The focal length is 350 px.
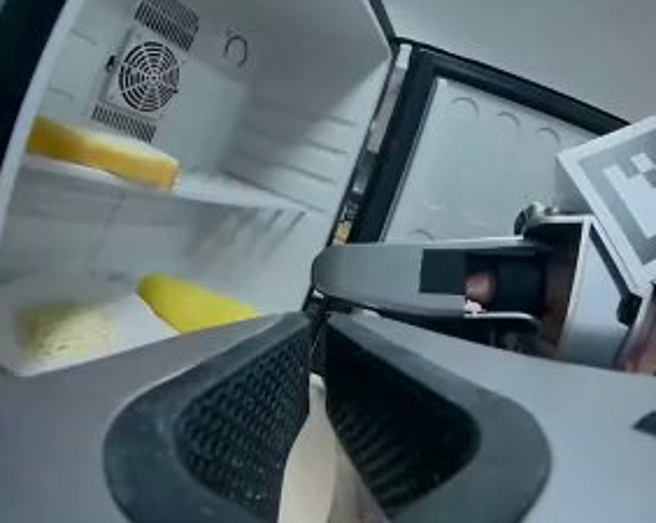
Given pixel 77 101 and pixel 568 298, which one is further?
pixel 77 101

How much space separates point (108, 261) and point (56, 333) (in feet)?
0.590

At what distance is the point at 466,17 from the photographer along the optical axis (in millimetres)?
2381

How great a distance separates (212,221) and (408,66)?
14.05 inches

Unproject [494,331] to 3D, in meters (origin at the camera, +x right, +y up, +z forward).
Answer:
(0.068, -0.031, 0.145)

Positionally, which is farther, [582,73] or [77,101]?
[582,73]

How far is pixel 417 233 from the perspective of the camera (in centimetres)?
43.9

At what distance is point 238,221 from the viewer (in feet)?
1.630

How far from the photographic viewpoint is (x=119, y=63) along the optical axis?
11.46 inches

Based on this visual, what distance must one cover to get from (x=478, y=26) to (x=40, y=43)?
329.5 centimetres

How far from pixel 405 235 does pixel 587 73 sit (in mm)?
3506

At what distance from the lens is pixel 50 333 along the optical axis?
0.818 feet

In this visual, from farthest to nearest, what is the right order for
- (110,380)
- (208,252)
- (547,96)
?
1. (208,252)
2. (547,96)
3. (110,380)

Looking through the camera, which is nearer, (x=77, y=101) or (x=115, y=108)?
(x=77, y=101)

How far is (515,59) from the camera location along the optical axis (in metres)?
2.491

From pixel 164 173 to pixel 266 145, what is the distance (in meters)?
0.278

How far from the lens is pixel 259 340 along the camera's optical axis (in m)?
0.101

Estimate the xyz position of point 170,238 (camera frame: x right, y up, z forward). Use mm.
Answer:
(-225, 25, 488)

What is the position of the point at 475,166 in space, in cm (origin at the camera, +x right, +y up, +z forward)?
(18.9, 11.2, 41.7)

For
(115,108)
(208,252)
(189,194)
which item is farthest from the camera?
(208,252)

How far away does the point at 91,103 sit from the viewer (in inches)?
11.60

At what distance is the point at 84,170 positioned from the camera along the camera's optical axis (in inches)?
6.93

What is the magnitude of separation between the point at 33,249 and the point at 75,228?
53 mm
